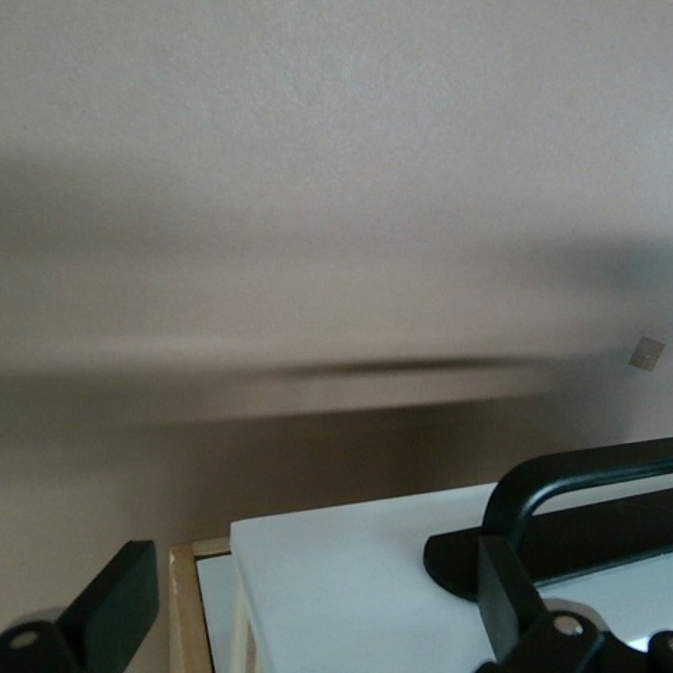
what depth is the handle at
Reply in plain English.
Measured from the camera, the handle is 17.3 cm away.
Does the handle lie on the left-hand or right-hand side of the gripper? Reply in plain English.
Relative to the end effector, the handle falls on the right.
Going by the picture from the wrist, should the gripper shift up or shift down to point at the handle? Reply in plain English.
To line up on the handle, the camera view shows the gripper should go up.
